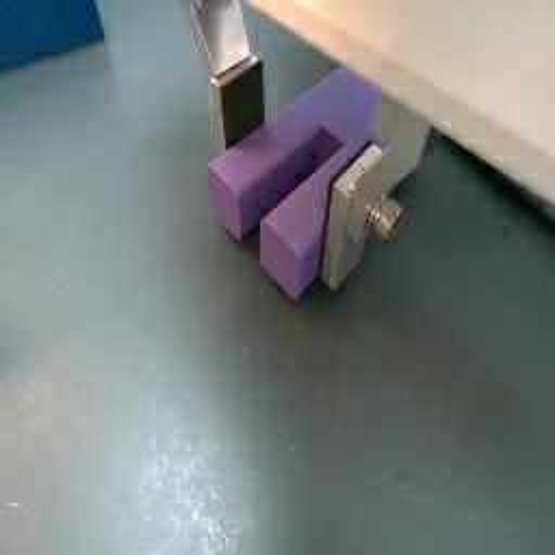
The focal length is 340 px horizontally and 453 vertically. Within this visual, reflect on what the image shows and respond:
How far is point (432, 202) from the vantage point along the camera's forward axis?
0.551 ft

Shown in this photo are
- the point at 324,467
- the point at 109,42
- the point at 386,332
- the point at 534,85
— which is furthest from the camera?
the point at 109,42

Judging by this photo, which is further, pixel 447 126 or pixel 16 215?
pixel 16 215

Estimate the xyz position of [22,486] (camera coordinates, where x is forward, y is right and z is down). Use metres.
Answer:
(0.104, -0.077, 0.049)

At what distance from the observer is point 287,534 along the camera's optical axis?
0.330 ft

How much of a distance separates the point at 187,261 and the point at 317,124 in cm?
7.6

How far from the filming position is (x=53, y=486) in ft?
0.343

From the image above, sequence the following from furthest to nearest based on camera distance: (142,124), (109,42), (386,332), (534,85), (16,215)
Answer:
(109,42) → (142,124) → (16,215) → (386,332) → (534,85)

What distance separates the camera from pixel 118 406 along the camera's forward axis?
0.117m

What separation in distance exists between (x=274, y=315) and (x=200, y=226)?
49 mm

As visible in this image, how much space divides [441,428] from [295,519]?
0.056 m

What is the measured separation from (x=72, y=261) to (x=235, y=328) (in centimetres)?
7.6

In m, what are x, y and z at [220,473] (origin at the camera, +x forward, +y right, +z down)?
(0.108, -0.016, 0.047)

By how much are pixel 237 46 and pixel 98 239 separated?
0.286 feet

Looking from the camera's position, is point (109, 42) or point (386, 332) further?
point (109, 42)

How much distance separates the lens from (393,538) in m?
0.101

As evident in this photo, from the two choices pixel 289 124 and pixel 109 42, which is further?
pixel 109 42

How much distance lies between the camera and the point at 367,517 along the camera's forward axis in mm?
103

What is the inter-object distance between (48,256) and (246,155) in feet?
0.301

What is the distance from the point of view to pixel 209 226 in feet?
0.513

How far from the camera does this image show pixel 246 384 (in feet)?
0.400

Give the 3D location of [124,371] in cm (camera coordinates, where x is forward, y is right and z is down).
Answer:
(12.3, -5.3, 2.6)

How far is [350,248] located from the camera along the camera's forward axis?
12.6cm
